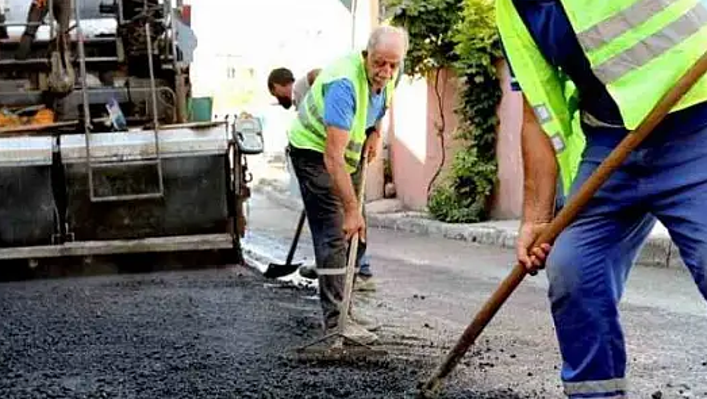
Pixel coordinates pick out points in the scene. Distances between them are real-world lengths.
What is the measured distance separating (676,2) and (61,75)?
601 cm

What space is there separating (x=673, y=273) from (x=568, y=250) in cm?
513

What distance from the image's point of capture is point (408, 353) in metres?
4.81

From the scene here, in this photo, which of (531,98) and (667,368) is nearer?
(531,98)

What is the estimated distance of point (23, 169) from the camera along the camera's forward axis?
7.33 m

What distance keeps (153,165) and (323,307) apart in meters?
2.48

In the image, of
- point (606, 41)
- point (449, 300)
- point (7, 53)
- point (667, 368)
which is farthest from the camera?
point (7, 53)

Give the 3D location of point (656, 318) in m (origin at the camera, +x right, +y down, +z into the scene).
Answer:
(1.45, 0.57, 5.73)

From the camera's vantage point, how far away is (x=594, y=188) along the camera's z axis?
296 centimetres

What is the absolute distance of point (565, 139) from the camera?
3220 millimetres

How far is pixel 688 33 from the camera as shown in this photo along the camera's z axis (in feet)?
9.57

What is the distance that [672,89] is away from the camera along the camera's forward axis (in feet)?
9.21

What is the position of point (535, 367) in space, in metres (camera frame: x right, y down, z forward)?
(0.69, 0.63, 4.49)

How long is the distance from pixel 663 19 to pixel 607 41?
0.14 metres

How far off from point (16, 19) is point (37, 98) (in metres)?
0.83

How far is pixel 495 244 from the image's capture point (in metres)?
11.1

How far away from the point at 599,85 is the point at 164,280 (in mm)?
4672

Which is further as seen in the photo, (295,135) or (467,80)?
(467,80)

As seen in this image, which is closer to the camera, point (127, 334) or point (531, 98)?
point (531, 98)

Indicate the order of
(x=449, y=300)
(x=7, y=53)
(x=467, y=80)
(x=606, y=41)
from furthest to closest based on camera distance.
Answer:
(x=467, y=80), (x=7, y=53), (x=449, y=300), (x=606, y=41)

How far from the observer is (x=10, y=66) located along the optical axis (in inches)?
333

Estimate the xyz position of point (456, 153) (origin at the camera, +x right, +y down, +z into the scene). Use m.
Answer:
(1.17, -0.52, 13.67)

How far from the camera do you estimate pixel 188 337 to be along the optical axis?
17.1 ft
